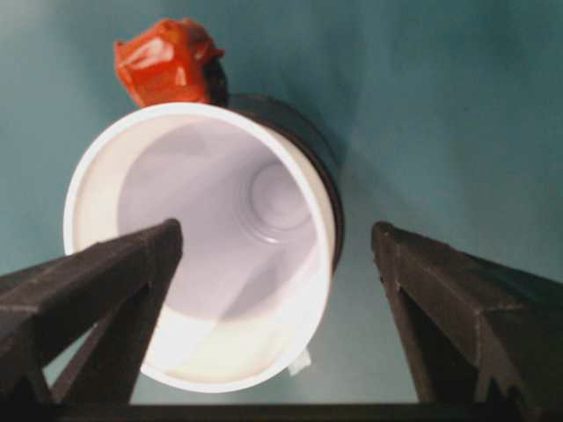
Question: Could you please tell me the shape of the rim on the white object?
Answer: Round, like a circle

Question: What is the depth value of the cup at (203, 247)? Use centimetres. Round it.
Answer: 19

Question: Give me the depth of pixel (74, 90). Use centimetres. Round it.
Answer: 21

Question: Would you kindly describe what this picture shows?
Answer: A white cup, seen from above at an angle, sits between two dark gripper fingers on a blue-green surface, with a shiny red object and a dark round shape behind it.

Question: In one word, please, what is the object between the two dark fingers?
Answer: Cup

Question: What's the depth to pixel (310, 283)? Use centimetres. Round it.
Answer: 17

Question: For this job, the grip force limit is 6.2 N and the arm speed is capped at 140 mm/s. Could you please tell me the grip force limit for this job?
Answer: 6.2 N

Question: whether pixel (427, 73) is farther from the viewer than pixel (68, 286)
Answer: yep

